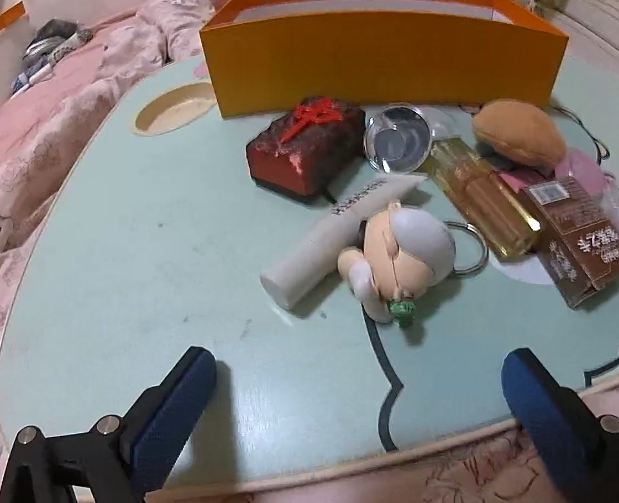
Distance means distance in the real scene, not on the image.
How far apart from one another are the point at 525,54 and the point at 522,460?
22.6 centimetres

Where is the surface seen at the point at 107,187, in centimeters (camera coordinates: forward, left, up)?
(19.4, 13.5, 4.1)

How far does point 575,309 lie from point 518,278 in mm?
30

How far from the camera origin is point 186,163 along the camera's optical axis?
0.193 meters

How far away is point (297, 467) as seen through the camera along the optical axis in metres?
0.093

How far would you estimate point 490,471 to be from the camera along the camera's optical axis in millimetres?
78

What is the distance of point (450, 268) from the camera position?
4.34 inches

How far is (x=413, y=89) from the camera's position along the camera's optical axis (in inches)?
7.66

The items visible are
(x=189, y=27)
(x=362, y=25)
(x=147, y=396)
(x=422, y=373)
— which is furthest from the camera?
(x=189, y=27)

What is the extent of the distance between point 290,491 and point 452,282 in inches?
3.88

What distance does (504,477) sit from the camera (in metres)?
0.072

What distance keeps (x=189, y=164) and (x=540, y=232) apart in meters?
0.190

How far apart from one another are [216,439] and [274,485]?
1.00 inches

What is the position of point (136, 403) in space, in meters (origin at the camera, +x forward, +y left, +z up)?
(0.077, 0.048, -0.040)

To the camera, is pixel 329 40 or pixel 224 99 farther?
pixel 224 99

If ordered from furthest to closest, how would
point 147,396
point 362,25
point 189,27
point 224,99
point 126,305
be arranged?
point 189,27, point 224,99, point 362,25, point 126,305, point 147,396

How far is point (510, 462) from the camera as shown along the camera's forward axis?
77mm

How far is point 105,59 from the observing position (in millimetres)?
460

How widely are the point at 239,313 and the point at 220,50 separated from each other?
151mm

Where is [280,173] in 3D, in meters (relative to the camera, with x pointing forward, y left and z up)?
(0.151, 0.014, 0.035)

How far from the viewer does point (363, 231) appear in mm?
124

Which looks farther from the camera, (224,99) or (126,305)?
(224,99)

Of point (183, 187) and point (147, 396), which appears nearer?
point (147, 396)
